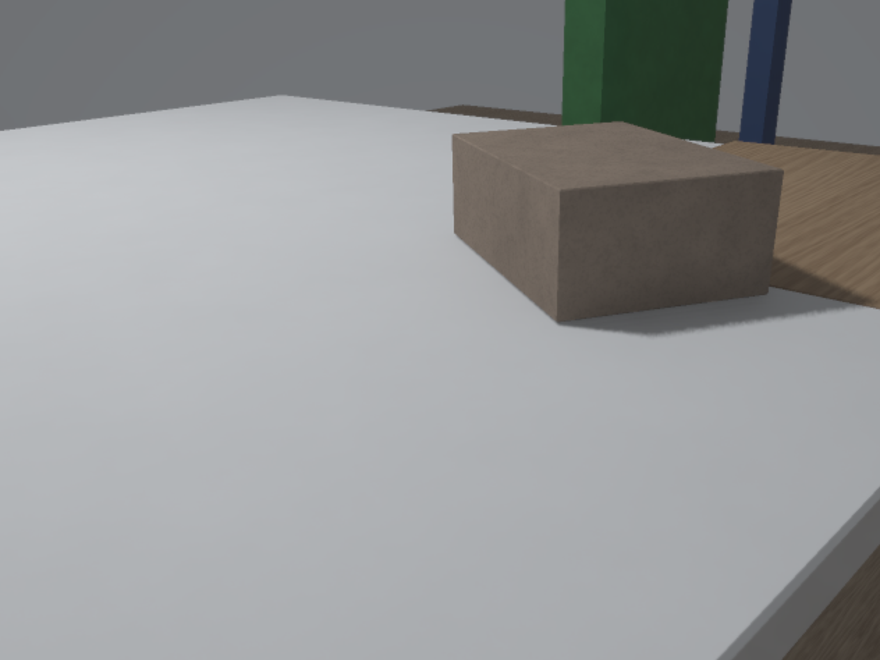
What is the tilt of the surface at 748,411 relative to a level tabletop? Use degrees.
0

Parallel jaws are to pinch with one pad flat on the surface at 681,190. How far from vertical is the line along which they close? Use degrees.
90

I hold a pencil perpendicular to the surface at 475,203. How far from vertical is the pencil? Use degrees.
90

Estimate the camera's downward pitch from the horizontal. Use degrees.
22

